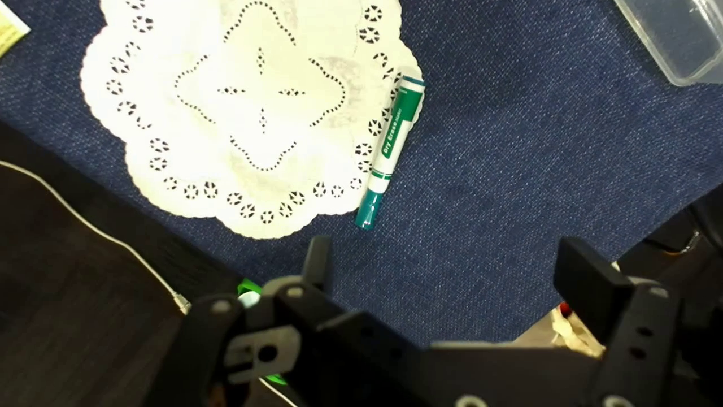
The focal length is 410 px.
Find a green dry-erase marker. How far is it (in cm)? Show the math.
Position in the image: (391, 152)
Edge pixels: (367, 229), (414, 78)
Size in pixels = sqrt((414 - 367)^2 + (229 - 78)^2) = 158 px
Physical size ≈ 13.0 cm
Depth = focal length * physical size / size in pixels = 410 * 13.0 / 158 = 33.7 cm
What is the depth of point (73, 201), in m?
1.092
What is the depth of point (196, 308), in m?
0.107
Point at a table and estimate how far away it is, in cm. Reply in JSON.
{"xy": [508, 147], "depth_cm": 36.3}
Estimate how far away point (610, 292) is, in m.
0.126
